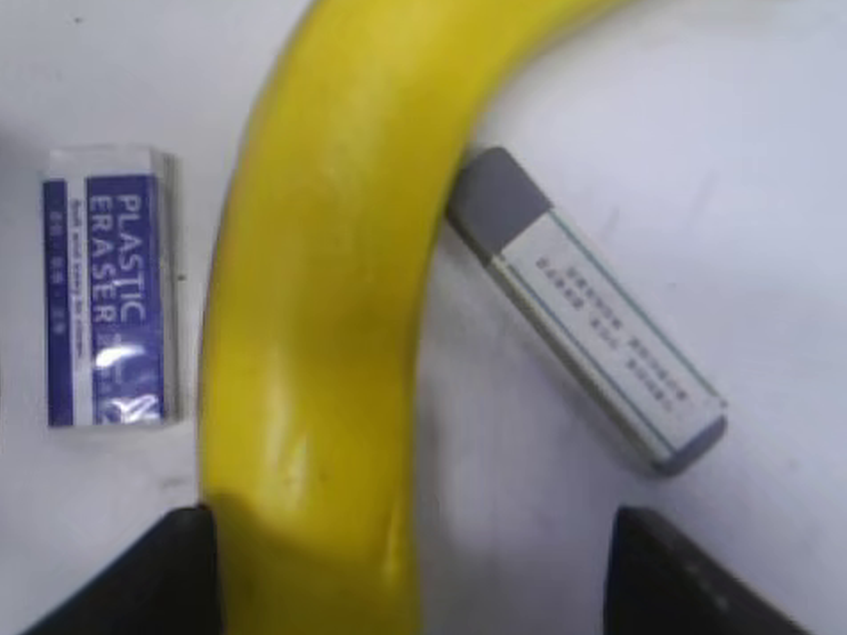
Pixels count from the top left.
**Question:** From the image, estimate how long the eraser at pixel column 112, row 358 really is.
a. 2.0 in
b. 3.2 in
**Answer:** a. 2.0 in

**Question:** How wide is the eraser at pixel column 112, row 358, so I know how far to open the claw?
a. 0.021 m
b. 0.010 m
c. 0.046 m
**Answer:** a. 0.021 m

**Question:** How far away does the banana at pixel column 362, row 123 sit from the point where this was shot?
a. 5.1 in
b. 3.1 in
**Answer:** a. 5.1 in

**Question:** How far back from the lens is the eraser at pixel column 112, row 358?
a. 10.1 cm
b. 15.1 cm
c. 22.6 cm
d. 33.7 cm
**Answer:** b. 15.1 cm

